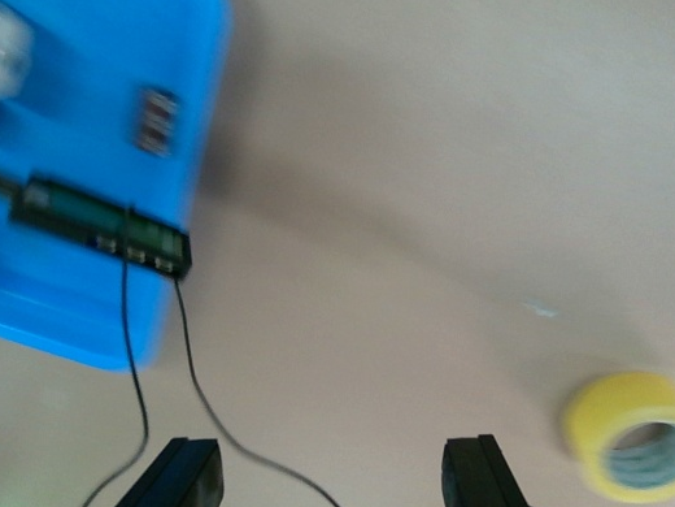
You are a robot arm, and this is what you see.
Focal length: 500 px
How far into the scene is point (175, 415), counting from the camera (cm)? about 49.5 cm
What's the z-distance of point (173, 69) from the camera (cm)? about 37.1 cm
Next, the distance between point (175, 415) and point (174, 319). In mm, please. about 110 mm
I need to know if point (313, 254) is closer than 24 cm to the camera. nope
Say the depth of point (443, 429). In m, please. about 0.472 m
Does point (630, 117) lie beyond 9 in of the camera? yep
